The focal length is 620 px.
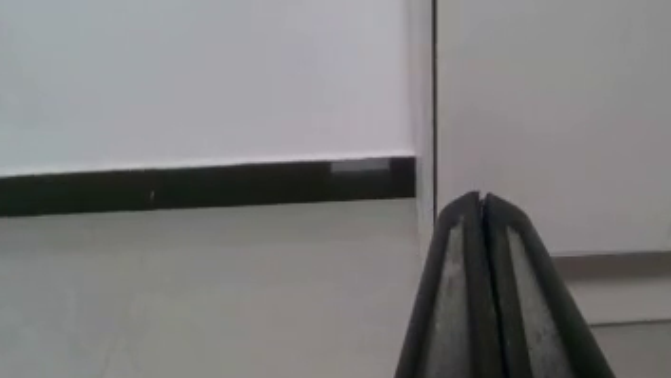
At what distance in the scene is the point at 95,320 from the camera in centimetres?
88.6

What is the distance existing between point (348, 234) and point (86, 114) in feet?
1.34

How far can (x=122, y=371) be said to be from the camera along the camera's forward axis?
818mm

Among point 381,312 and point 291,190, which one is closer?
point 381,312

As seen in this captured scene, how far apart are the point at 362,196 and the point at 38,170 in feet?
1.60

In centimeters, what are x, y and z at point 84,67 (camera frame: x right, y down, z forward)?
(-33.4, -16.0, 90.3)

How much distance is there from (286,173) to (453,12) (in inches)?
20.09

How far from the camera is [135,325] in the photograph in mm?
871

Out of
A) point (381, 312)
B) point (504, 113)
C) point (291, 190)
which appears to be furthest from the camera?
point (291, 190)

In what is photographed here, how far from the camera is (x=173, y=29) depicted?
86.6 cm

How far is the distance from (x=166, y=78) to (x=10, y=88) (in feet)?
0.69

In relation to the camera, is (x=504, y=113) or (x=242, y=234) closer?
(x=504, y=113)

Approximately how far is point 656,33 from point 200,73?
600mm

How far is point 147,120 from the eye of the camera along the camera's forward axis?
94.8 cm

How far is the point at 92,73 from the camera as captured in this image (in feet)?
2.98

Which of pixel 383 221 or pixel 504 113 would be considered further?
pixel 383 221

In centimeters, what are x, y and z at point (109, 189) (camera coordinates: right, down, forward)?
(-34.5, 0.4, 101.1)

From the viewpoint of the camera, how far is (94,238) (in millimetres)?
1003

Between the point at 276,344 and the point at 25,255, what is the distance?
16.92 inches

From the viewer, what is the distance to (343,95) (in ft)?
2.99

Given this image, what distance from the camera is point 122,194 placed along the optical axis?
1.01m

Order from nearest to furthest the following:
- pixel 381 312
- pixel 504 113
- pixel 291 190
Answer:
1. pixel 504 113
2. pixel 381 312
3. pixel 291 190

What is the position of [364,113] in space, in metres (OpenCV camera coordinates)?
(0.043, -0.110, 0.926)
